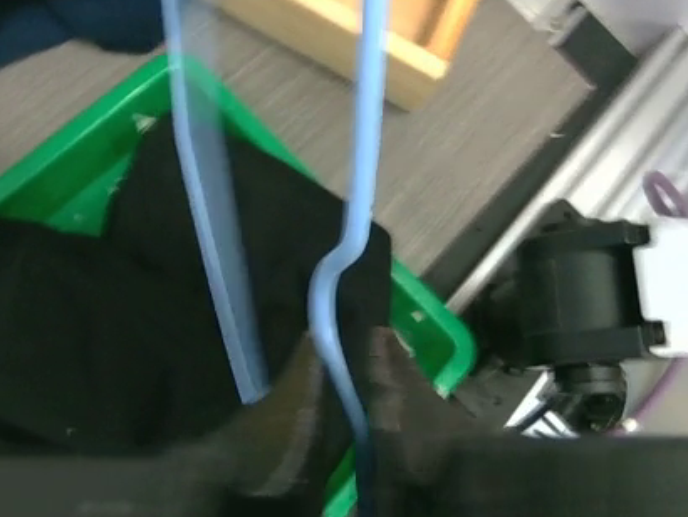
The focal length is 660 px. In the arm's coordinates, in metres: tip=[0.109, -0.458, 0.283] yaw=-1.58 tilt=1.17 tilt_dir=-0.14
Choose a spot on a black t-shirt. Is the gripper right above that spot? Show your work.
Black t-shirt: pixel (36, 326)
Going straight down, the gripper lands at: (237, 405)
Offset right in the picture ≈ -0.095 m
Offset up in the picture ≈ 0.024 m
Picture right, in the arm's axes = (cos(yaw), sin(yaw)) = (cos(-1.58), sin(-1.58)) = (-0.009, -1.000)
Picture up, in the arm's axes = (-sin(yaw), cos(yaw)) = (1.000, -0.009)
Move = offset right · picture right + offset up · picture up = -0.095 · (-0.009, -1.000) + 0.024 · (1.000, -0.009) = (0.025, 0.095) m
Goal = tip + move = (0.109, -0.458) + (0.025, 0.095) = (0.134, -0.363) m
Length of the move = √(0.025² + 0.095²) = 0.098 m
Lined up (within 0.02 m)? 0.098 ≥ 0.02, so no
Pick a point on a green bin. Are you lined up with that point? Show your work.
Green bin: pixel (440, 323)
Going straight down, the gripper lands at: (237, 405)
Offset right in the picture ≈ 0.107 m
Offset up in the picture ≈ 0.044 m
Picture right, in the arm's axes = (cos(yaw), sin(yaw)) = (cos(-1.58), sin(-1.58)) = (-0.009, -1.000)
Picture up, in the arm's axes = (-sin(yaw), cos(yaw)) = (1.000, -0.009)
Move = offset right · picture right + offset up · picture up = 0.107 · (-0.009, -1.000) + 0.044 · (1.000, -0.009) = (0.043, -0.107) m
Goal = tip + move = (0.109, -0.458) + (0.043, -0.107) = (0.152, -0.565) m
Length of the move = √(0.043² + (-0.107)²) = 0.115 m
Lined up (within 0.02 m)? 0.115 ≥ 0.02, so no
